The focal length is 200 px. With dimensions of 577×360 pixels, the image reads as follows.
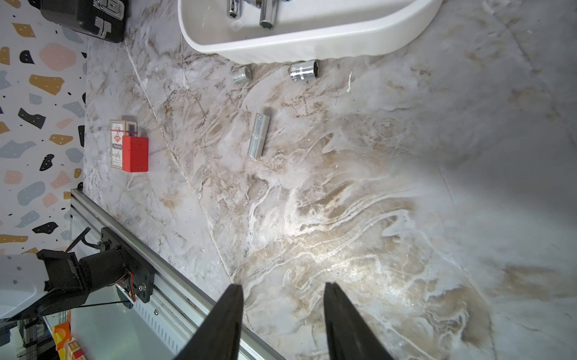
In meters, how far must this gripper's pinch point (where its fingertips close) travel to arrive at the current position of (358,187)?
0.133

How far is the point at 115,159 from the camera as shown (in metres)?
0.397

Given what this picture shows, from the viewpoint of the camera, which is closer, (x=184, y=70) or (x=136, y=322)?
(x=184, y=70)

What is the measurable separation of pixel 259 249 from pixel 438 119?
22.6cm

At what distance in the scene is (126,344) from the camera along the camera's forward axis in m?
0.456

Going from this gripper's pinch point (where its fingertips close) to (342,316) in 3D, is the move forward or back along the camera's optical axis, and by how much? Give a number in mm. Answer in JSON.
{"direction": "back", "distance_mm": 24}

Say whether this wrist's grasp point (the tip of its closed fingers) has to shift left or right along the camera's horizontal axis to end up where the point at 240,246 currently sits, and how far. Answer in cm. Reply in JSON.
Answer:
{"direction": "left", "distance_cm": 6.0}

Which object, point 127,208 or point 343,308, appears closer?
point 343,308

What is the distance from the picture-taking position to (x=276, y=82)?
23.6cm

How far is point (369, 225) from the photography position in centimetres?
19.6

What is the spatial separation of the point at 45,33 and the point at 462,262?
83.5 centimetres

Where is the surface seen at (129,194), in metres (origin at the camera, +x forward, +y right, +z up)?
(0.414, -0.317, -0.029)

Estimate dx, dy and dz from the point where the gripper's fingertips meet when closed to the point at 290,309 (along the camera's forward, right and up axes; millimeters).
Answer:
(149, 7, -96)

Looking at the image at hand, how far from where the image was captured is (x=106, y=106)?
0.441 metres

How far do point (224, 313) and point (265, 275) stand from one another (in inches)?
7.83

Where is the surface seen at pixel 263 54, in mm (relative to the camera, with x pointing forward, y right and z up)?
(192, -19, 111)

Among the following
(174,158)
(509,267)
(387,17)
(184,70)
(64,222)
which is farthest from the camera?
(64,222)

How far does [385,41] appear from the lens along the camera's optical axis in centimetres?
14.6

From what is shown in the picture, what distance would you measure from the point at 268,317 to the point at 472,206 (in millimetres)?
245

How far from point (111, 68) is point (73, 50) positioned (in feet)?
0.648

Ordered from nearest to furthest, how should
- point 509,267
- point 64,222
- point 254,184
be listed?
point 509,267, point 254,184, point 64,222

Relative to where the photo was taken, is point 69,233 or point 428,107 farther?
point 69,233

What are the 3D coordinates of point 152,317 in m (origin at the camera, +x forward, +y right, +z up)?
(0.393, -0.257, -0.253)

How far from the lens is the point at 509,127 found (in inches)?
5.75

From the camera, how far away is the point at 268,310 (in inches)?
10.25

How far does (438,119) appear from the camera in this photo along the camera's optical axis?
16.5cm

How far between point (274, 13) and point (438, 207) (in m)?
0.245
